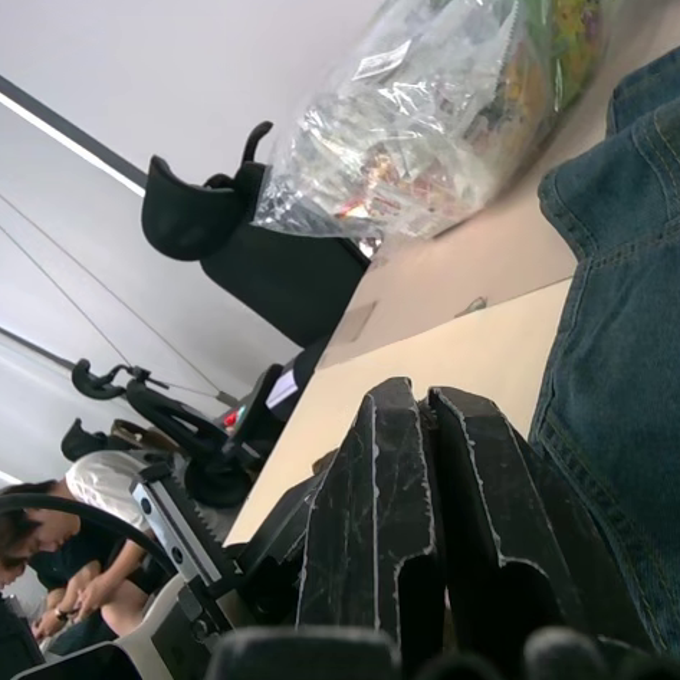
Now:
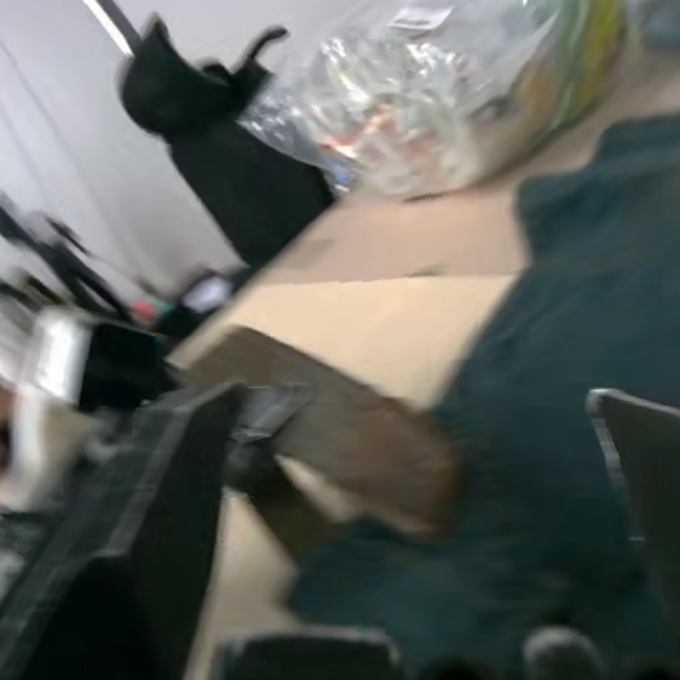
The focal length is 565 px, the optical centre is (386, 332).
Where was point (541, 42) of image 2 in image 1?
[511, 34]
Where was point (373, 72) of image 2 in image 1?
[356, 129]
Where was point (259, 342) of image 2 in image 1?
moved
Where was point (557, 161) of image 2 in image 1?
[573, 145]
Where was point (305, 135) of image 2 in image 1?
[316, 212]
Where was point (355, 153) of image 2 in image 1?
[368, 211]
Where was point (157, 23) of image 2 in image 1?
[154, 160]
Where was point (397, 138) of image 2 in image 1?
[402, 182]
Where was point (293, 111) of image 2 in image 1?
[297, 193]
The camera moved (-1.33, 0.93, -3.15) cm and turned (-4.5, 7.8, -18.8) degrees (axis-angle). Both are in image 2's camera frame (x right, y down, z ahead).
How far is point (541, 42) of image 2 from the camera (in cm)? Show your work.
Same point in image 1: (511, 34)
Lens distortion: small
With the camera's turn undone = (511, 34) rotated by (4.5, -7.8, 18.8) degrees = (534, 32)
Parallax in y = 32 - 42 = -10 px
Pixels from centre = 32 - 332 = -300 px
Depth = (focal length * move down - pixels from centre * move ahead) / parallax = (565 * 0.93 - (-300) * (-3.15)) / (-10) = (525.45 - 945) / (-10) = -419.55 / (-10) = 42.0 cm
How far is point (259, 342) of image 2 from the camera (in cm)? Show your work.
Same point in image 1: it moved, so can't triangulate
Depth by eye ~ 24.3 cm
